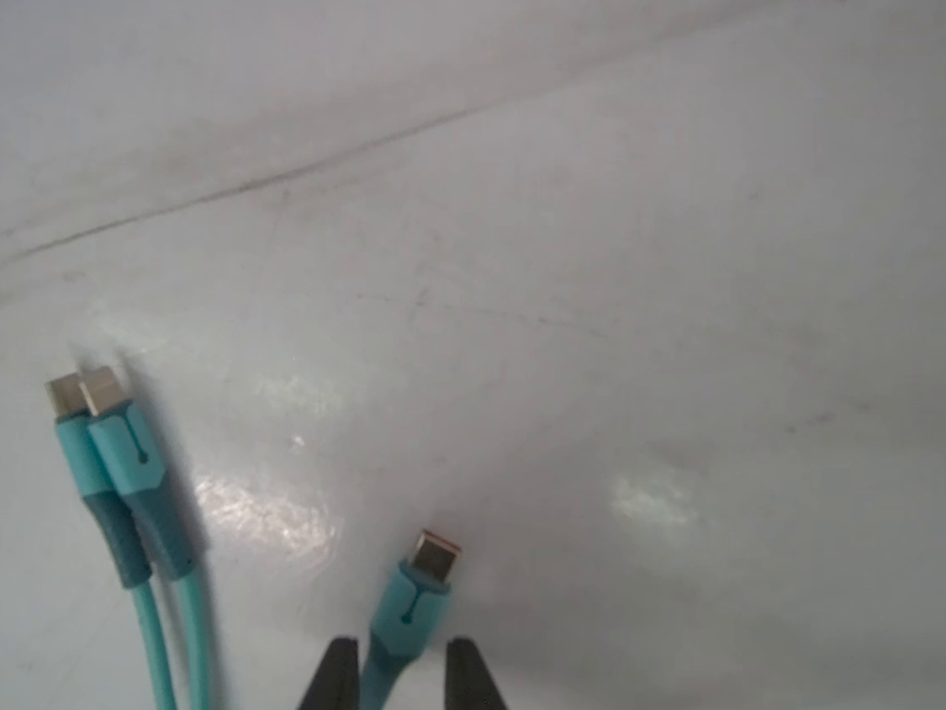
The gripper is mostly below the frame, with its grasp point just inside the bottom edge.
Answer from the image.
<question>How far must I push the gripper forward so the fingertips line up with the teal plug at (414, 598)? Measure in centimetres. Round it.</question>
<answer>About 1 centimetre.</answer>
